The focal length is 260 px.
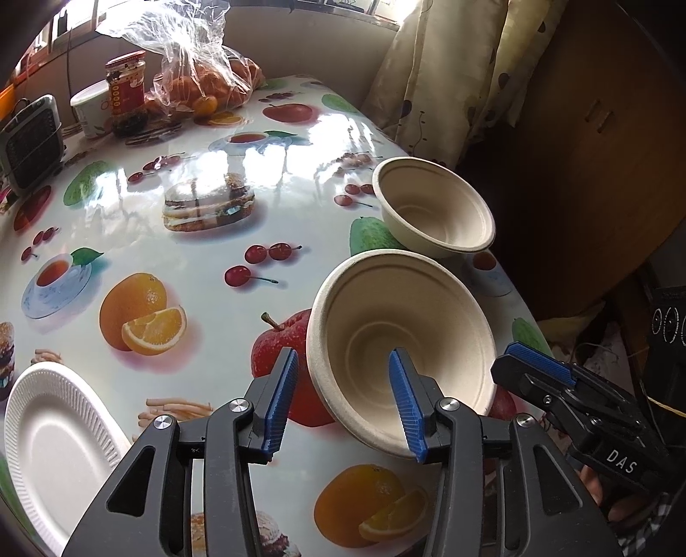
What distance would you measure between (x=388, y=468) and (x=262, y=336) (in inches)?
5.07

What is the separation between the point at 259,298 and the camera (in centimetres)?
19.0

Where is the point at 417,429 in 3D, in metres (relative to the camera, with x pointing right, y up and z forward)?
(0.024, -0.044, 0.070)

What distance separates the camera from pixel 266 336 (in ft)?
0.581

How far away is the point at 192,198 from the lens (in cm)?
22.1

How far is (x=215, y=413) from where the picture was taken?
72 mm

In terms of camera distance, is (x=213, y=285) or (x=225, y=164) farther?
(x=225, y=164)

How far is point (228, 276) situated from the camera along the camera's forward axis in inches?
7.57

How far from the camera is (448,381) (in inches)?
6.58

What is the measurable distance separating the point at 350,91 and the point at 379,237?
613 millimetres

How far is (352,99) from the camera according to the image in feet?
2.053

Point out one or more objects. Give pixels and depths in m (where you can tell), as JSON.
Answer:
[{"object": "white ribbed plate", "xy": [56, 446]}, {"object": "red-lidded jar", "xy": [127, 86]}, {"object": "white cup", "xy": [90, 107]}, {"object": "curtain", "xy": [450, 64]}, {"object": "beige paper bowl", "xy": [403, 326], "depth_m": 0.197}, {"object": "fruit-print table", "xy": [206, 266], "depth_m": 0.191}]

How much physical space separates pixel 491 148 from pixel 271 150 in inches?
33.00

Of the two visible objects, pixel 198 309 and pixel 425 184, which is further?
pixel 425 184

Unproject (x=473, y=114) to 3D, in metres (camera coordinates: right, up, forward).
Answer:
(0.281, 0.367, 0.416)

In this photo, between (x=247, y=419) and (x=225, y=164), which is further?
(x=225, y=164)

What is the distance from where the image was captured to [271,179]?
0.859 ft

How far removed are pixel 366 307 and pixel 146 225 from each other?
211 mm
